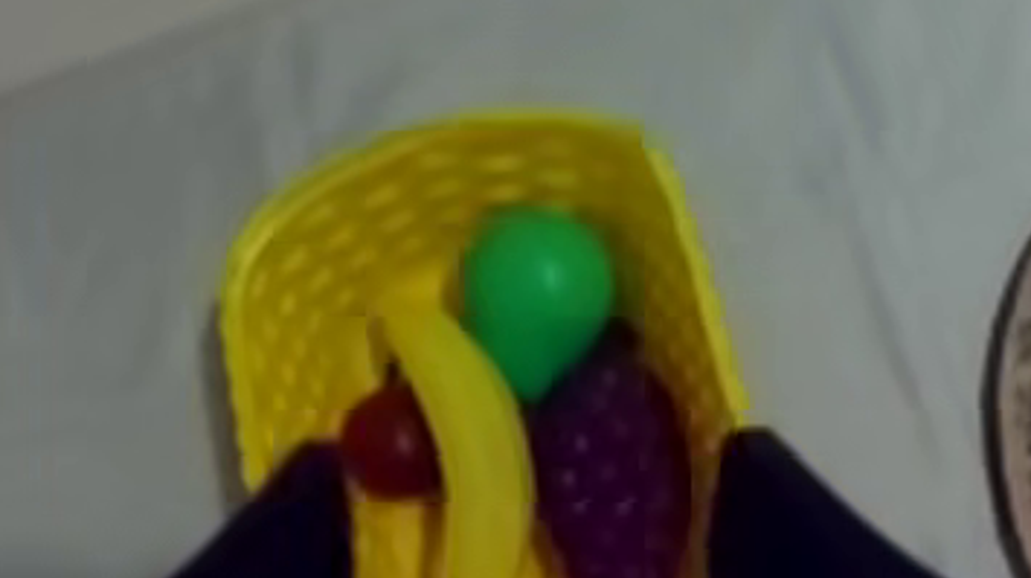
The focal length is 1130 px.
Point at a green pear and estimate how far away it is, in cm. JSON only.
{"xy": [535, 297], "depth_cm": 47.1}
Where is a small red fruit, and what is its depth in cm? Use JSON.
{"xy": [384, 437], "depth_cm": 47.3}
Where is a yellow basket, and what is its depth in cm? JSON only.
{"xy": [291, 300], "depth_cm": 46.2}
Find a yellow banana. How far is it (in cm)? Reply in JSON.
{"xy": [463, 448], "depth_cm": 45.6}
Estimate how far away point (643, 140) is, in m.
0.444
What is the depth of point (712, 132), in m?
0.562
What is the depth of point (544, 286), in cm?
47.1
